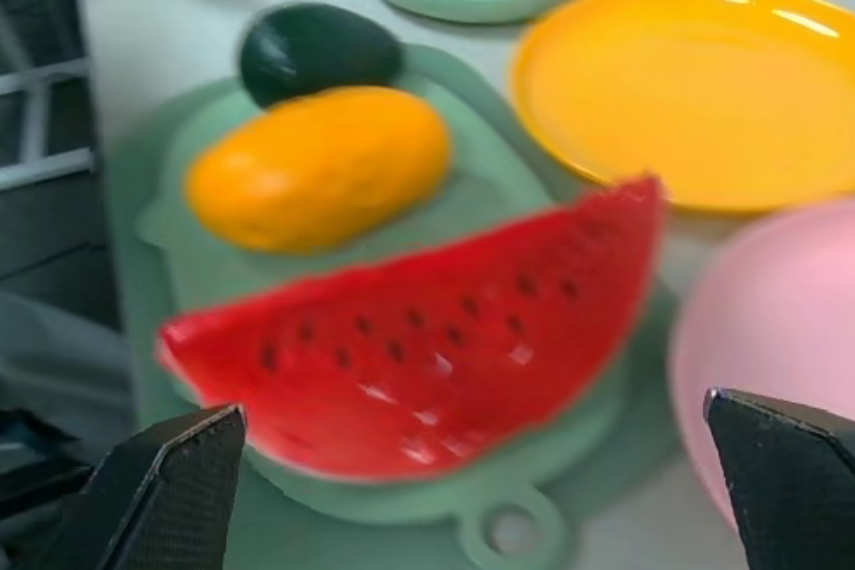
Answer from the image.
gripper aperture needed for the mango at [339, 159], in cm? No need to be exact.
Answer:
About 6 centimeters, judging by the image.
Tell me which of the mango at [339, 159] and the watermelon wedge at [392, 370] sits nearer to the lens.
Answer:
The nearer one is the watermelon wedge.
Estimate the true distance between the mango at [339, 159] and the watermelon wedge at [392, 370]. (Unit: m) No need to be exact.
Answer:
It's about 0.11 meters.
